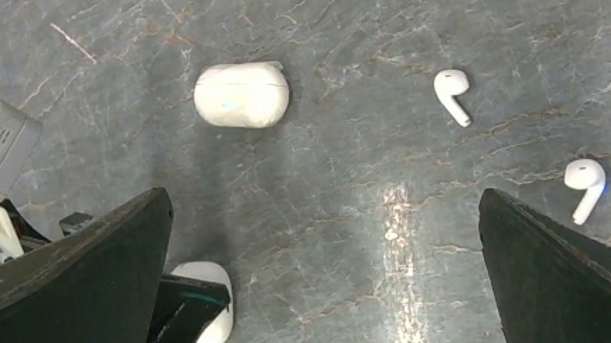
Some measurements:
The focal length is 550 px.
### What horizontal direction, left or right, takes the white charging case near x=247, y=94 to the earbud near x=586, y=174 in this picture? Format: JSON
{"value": "right"}

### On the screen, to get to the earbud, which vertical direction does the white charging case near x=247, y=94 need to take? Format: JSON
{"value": "down"}

